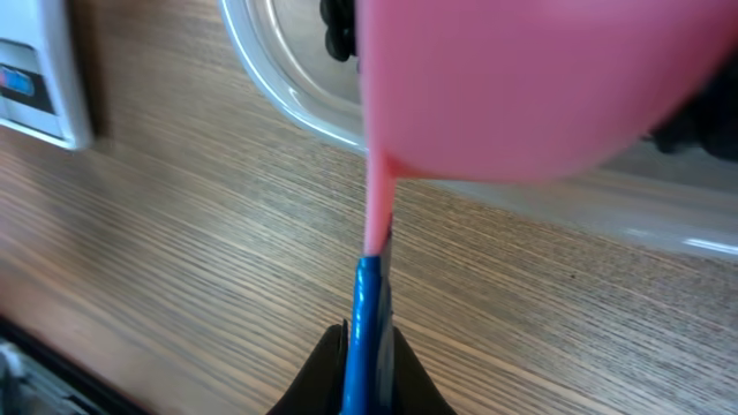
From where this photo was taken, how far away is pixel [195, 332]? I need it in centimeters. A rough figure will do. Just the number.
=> 27
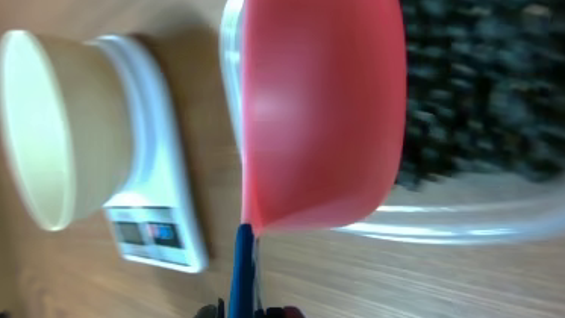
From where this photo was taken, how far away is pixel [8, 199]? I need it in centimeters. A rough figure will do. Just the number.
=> 98
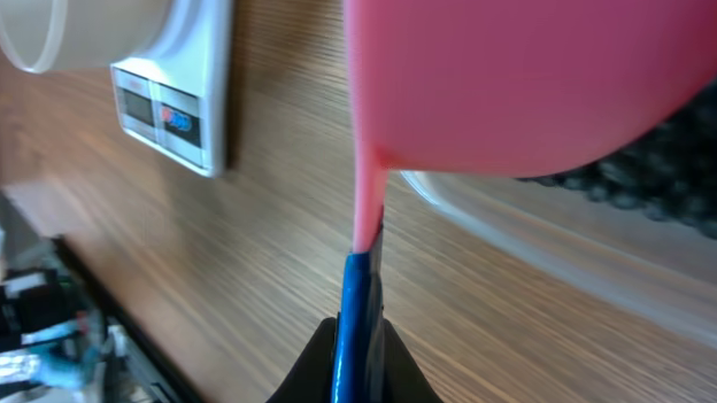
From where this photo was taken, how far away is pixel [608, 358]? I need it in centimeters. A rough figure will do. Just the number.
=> 15
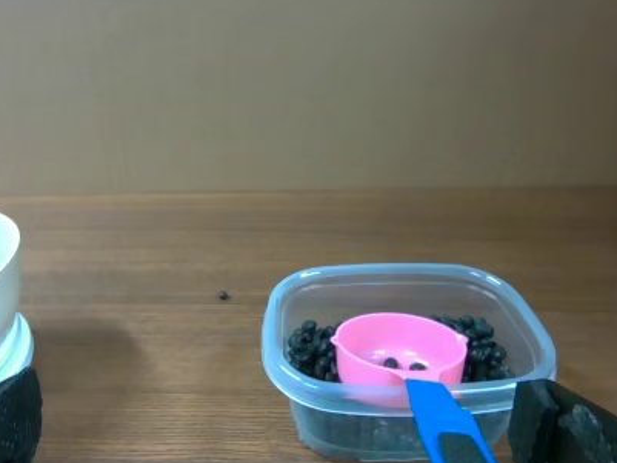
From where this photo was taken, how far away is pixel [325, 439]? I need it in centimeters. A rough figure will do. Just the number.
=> 28
